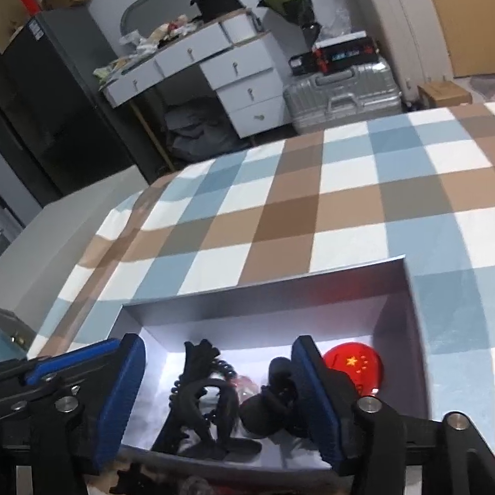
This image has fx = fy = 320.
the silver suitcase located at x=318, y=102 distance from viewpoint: 1120 millimetres
